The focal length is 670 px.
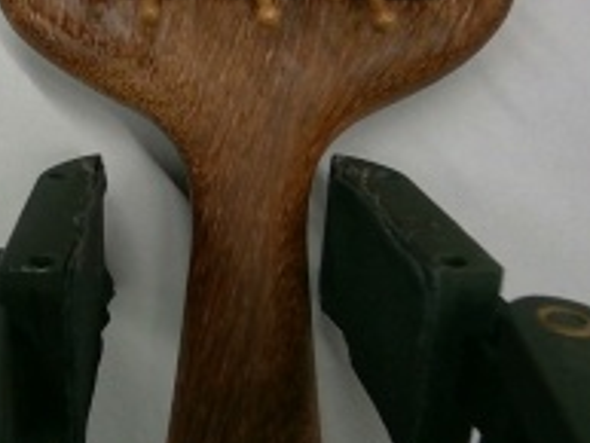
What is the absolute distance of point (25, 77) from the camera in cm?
10.6

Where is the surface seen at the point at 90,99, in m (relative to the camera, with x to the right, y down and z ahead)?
(-0.035, -0.021, 0.108)

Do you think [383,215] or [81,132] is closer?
[383,215]

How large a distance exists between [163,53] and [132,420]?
6.0 cm

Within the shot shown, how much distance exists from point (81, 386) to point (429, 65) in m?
0.060

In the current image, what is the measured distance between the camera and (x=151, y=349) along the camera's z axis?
0.356 ft

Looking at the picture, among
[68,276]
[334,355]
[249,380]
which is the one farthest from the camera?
[334,355]

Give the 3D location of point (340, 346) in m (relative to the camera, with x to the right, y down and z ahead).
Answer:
(0.006, 0.018, 0.103)

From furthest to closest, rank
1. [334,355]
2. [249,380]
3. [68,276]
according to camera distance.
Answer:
[334,355] > [249,380] > [68,276]

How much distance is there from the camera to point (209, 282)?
86mm

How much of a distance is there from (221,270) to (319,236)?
0.060 ft

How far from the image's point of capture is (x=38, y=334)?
6.5 cm

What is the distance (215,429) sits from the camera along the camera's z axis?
8.4 cm

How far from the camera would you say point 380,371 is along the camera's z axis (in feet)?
0.271

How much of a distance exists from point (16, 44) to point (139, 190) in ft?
0.109

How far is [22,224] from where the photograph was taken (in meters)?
0.071

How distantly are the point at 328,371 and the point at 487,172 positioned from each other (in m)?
0.043

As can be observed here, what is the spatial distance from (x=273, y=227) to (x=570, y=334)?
1.37 inches

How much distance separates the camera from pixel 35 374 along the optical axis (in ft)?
0.216

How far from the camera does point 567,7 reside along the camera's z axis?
0.125 metres

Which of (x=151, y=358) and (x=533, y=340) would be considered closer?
(x=533, y=340)

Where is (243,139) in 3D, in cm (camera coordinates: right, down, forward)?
(-0.7, -1.1, 8.7)
